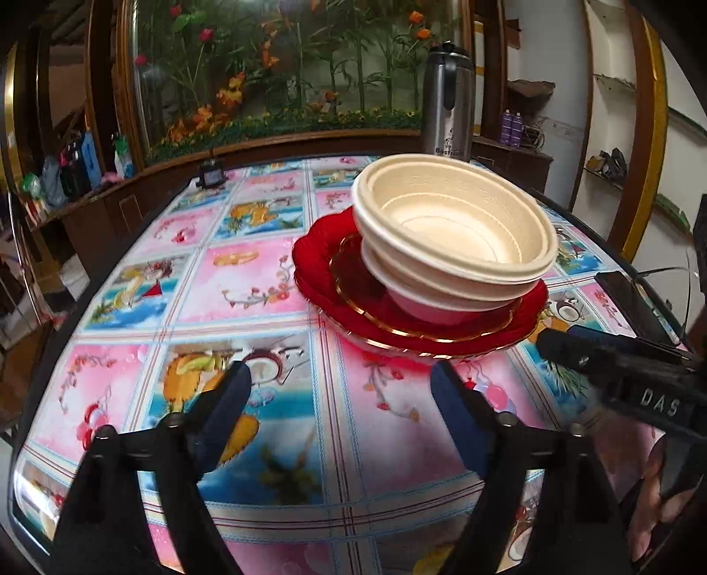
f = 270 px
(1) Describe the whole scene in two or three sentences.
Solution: A table covered with a colorful, patchwork-style printed cloth holds a stack of cream bowls resting on red dishes with gold trim. A tall metallic flask stands toward the back, in front of a framed panel decorated with plants and flowers. Shelves and assorted bottles can be seen at the sides of the room.
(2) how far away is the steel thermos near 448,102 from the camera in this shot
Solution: 42.4 centimetres
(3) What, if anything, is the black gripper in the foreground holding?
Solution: The gripper is open and is not holding anything.
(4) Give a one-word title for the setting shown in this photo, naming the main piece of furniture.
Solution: Table
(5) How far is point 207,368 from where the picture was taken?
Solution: 18.2 centimetres
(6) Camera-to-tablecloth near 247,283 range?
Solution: 25.8 centimetres
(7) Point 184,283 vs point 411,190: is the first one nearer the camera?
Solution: no
